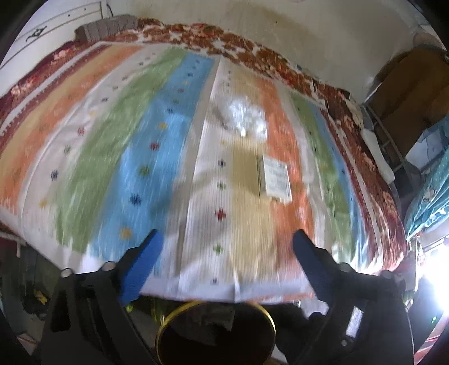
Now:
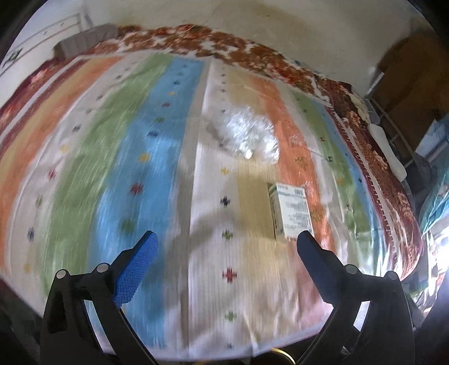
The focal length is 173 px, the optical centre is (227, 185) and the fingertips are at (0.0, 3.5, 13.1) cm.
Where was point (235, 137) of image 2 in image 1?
[233, 117]
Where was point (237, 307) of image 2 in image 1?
[224, 242]
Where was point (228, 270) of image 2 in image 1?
[220, 210]
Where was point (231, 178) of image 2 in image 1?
[228, 148]
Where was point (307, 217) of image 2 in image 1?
[287, 184]
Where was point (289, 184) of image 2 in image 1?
[274, 158]
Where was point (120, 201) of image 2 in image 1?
[141, 153]
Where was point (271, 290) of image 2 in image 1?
[253, 234]
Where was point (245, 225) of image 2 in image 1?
[236, 182]
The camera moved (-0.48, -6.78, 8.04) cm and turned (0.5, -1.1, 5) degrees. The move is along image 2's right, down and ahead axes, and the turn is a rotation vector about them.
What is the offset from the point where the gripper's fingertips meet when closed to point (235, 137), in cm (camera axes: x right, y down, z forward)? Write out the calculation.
Match in image 1: (233, 117)
Lens distortion: too large to triangulate
Depth by eye ≈ 28.7 cm
Right of the camera ≈ 1.4 cm
Down from the camera ≈ -8.2 cm
From the fingertips = (right, down, depth) − fingertips = (1.4, -8.2, 28.7) − (0.0, 3.5, 13.1) = (1.4, -11.7, 15.6) cm
If I closed now, would that point be between the fingertips? no
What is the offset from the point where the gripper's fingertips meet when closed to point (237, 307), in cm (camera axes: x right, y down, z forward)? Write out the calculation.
Match in image 1: (224, 242)
Lens distortion: too large to triangulate
Depth by eye ≈ 18.8 cm
Right of the camera ≈ 1.4 cm
Down from the camera ≈ 16.1 cm
From the fingertips = (right, down, depth) − fingertips = (1.4, 16.1, 18.8) − (0.0, 3.5, 13.1) = (1.4, 12.6, 5.7) cm
If I closed now, would that point be between the fingertips? no
